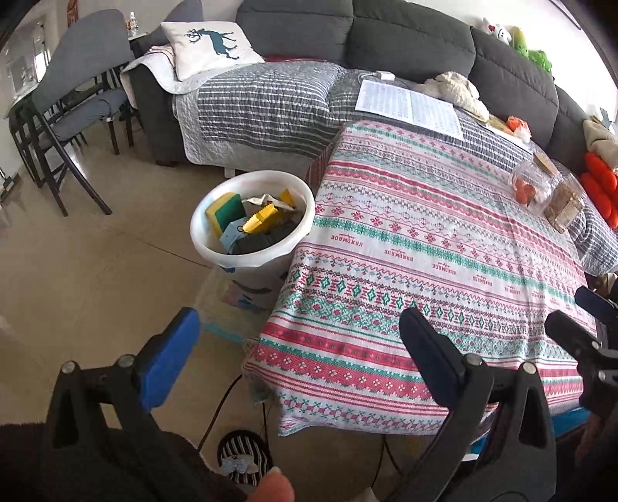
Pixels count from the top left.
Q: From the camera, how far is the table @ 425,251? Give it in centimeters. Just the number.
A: 29.0
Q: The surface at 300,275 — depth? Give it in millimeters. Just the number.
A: 266
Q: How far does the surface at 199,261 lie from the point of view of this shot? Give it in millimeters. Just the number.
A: 639
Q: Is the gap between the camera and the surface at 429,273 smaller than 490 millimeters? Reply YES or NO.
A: YES
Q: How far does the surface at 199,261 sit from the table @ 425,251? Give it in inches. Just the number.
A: 22.6
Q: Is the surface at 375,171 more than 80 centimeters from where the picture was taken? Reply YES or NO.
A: NO
